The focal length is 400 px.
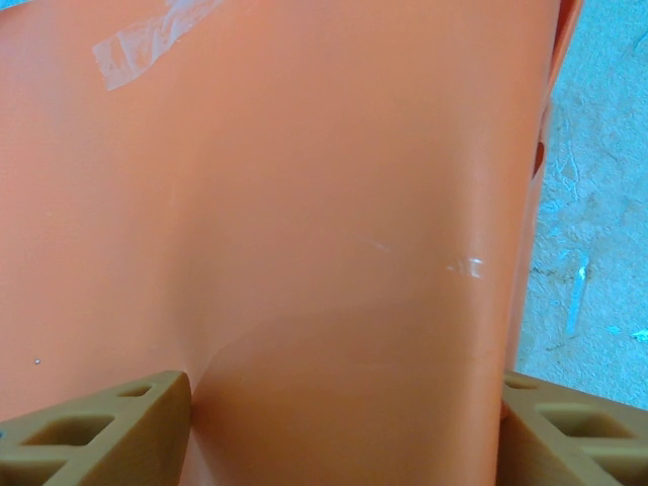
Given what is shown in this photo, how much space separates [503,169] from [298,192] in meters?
0.040

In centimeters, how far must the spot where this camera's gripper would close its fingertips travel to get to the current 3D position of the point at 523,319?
7.3

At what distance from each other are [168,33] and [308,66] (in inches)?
1.92

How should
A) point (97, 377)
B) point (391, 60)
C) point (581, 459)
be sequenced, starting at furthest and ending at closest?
point (97, 377) > point (391, 60) > point (581, 459)

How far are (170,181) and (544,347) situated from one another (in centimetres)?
12.1

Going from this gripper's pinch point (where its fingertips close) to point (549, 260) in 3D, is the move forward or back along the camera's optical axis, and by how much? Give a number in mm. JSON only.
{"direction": "forward", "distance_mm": 32}

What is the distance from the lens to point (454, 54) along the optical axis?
0.071 meters

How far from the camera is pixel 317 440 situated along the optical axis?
0.076m

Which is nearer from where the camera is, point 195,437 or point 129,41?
point 195,437

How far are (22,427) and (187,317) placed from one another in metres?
0.037

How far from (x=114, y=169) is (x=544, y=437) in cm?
11.8

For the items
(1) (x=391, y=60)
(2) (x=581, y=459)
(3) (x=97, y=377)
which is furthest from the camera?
(3) (x=97, y=377)

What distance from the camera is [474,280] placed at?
0.216 feet

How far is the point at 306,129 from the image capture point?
0.281 feet

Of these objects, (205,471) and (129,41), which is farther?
(129,41)

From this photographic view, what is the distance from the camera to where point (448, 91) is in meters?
0.072

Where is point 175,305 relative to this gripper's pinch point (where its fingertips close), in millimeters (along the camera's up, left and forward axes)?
(18, 37, 4)

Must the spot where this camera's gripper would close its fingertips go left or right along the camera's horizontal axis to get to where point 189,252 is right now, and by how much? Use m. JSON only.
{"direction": "left", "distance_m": 0.033}

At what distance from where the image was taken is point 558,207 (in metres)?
0.127

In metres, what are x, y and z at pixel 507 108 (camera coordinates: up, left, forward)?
(0.022, -0.032, 0.066)

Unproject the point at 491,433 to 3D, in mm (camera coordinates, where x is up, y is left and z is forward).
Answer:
(-32, -28, 65)

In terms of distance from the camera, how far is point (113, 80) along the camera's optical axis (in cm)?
11.5

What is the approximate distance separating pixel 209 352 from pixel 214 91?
0.064m

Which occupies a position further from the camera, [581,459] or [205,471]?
[205,471]

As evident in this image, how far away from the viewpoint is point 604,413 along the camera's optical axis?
0.068m

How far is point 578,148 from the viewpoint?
0.415 feet

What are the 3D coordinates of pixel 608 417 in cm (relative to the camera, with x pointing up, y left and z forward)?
(-3.0, -4.9, 6.7)
